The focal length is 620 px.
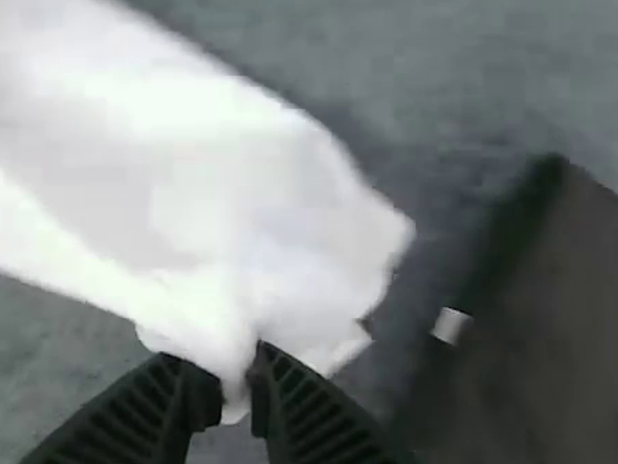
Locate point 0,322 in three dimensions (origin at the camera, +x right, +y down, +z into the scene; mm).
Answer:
(-117, 34, 228)

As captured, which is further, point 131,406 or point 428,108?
point 428,108

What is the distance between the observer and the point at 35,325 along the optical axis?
23.1cm

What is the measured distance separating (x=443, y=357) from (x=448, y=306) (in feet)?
0.072

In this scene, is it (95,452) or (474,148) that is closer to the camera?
(95,452)

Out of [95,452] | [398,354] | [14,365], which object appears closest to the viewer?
[95,452]

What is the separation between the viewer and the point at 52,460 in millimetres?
89

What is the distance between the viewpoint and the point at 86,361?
0.235 m

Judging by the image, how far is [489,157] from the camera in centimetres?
27.3

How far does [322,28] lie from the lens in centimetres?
25.5

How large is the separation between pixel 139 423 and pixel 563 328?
204 mm

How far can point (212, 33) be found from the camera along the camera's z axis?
24.5 cm

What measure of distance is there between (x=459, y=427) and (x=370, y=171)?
4.23 inches

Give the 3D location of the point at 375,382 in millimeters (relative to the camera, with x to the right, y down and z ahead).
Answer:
(28, 63, 262)

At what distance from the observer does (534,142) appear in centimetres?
27.7

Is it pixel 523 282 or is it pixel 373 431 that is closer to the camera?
pixel 373 431

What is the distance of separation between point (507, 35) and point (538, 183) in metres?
0.065

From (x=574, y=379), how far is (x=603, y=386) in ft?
0.049

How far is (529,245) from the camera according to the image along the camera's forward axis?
0.262 metres

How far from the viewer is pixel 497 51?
0.272m

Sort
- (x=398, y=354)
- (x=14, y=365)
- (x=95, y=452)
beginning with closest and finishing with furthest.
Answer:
(x=95, y=452), (x=14, y=365), (x=398, y=354)

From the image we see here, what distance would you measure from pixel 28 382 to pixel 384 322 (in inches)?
5.67

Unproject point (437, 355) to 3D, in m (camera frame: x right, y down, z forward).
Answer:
(0.055, 0.053, 0.268)
